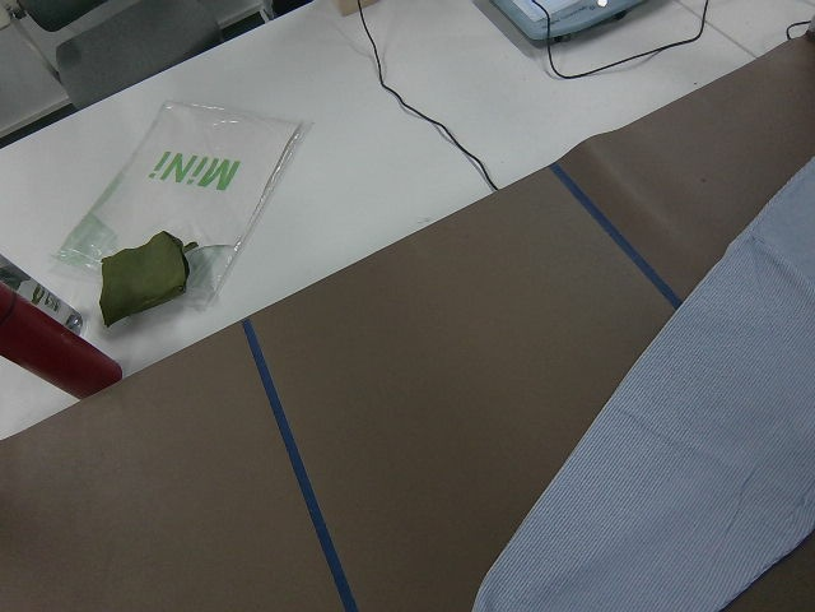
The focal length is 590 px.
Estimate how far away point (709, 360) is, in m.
0.552
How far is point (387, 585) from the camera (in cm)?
50.7
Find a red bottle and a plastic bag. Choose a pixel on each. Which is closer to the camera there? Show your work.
Red bottle: at (45, 351), depth ≈ 67.3 cm
Plastic bag: at (178, 205), depth ≈ 93.2 cm
Compare the depths: 67.3 < 93.2
Answer: red bottle
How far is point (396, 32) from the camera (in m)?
1.052
